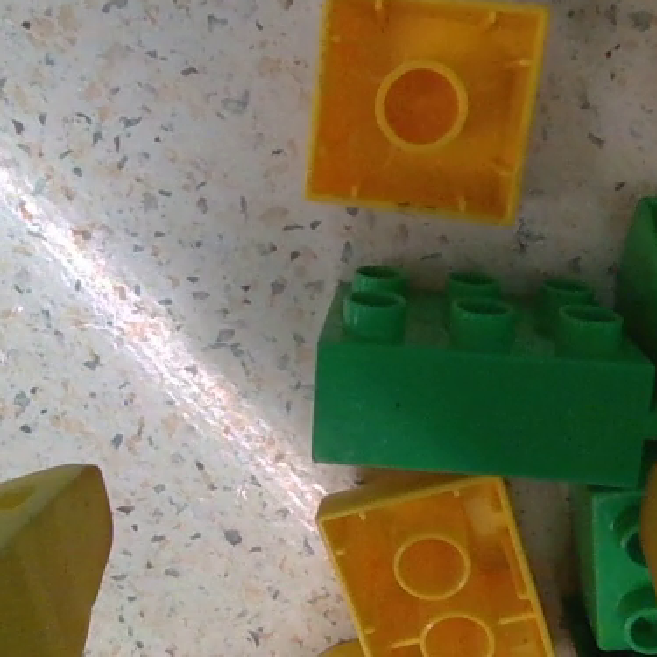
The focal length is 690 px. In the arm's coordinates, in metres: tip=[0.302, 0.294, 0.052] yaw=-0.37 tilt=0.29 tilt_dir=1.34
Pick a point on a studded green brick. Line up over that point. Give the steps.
Studded green brick: pixel (480, 377)
Going straight down, the gripper lands at: (375, 469)
Offset right in the picture ≈ 0.015 m
Offset up in the picture ≈ 0.014 m
Picture right, in the arm's axes = (cos(yaw), sin(yaw)) = (cos(-0.37), sin(-0.37)) = (0.932, -0.362)
Picture up, in the arm's axes = (-sin(yaw), cos(yaw)) = (0.362, 0.932)
Move = offset right × picture right + offset up × picture up = 0.015 × (0.932, -0.362) + 0.014 × (0.362, 0.932) = (0.019, 0.008) m
New position = tip + move = (0.302, 0.294) + (0.019, 0.008) = (0.321, 0.302) m
Distance to move = √(0.019² + 0.008²) = 0.021 m
Lined up before the move (within 0.02 m)? 0.021 ≥ 0.02, so no
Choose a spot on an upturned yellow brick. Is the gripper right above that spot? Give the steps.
Upturned yellow brick: pixel (423, 100)
Going straight down, the gripper lands at: (375, 469)
Offset right in the picture ≈ 0.007 m
Offset up in the picture ≈ 0.053 m
Picture right, in the arm's axes = (cos(yaw), sin(yaw)) = (cos(-0.37), sin(-0.37)) = (0.932, -0.362)
Picture up, in the arm's axes = (-sin(yaw), cos(yaw)) = (0.362, 0.932)
Move = offset right × picture right + offset up × picture up = 0.007 × (0.932, -0.362) + 0.053 × (0.362, 0.932) = (0.026, 0.047) m
New position = tip + move = (0.302, 0.294) + (0.026, 0.047) = (0.328, 0.341) m
Distance to move = √(0.026² + 0.047²) = 0.054 m
Lined up (within 0.02 m)? 0.054 ≥ 0.02, so no
